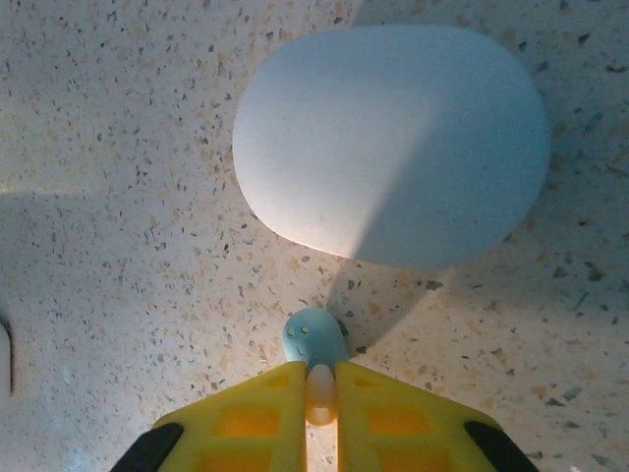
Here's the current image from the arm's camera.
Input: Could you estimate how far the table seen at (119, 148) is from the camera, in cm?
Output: The camera is 14.4 cm from the table seen at (119, 148).
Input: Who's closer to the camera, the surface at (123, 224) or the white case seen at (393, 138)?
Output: Pretty sure it's the white case seen at (393, 138).
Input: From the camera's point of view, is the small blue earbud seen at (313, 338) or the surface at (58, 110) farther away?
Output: The surface at (58, 110) is deeper.
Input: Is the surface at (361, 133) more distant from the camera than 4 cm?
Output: yes
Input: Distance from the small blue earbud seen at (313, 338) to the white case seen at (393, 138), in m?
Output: I'd say 0.058 m.
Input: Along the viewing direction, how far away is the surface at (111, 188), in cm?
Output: Its depth is about 15.1 cm.
